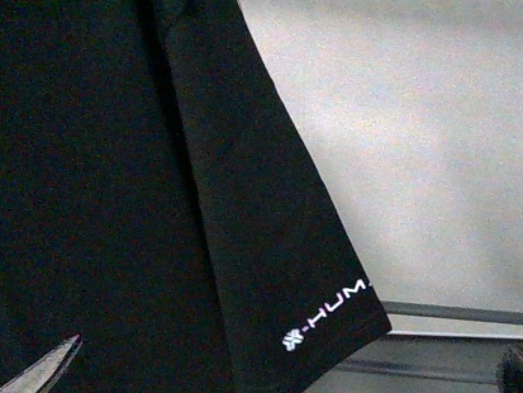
1. Hey, is the short sleeve at column 283, row 230 within 0.32 metres of your fingertips right now?
yes
